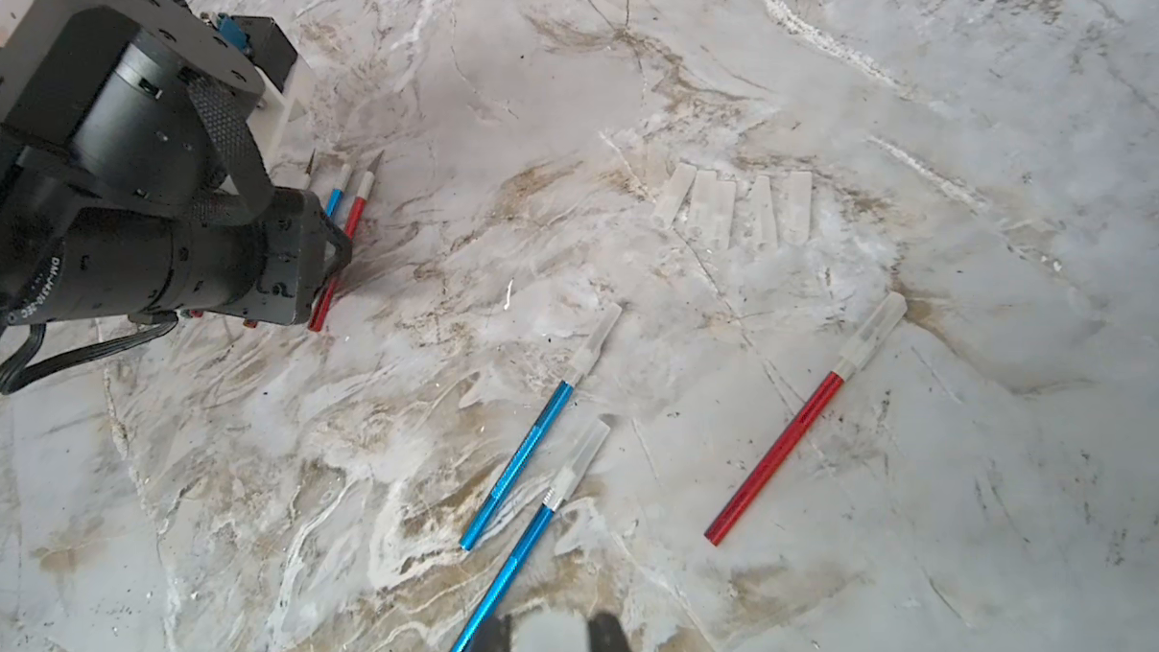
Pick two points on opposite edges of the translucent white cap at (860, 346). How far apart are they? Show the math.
Actual size ~ 4.7 cm
Edges: (839, 375), (900, 295)
Size in the image = sqrt((900 - 839)**2 + (375 - 295)**2) = 101 px
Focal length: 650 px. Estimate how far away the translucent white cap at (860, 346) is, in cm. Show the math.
Depth = focal length * actual size / size in the image = 650 * 4.7 / 101 = 30.2 cm
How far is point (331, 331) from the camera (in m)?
0.420
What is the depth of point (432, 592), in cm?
32.7
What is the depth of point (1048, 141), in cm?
32.8
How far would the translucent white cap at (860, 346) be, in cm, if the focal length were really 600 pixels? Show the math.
Depth = focal length * actual size / size in the image = 600 * 4.7 / 101 = 27.9 cm
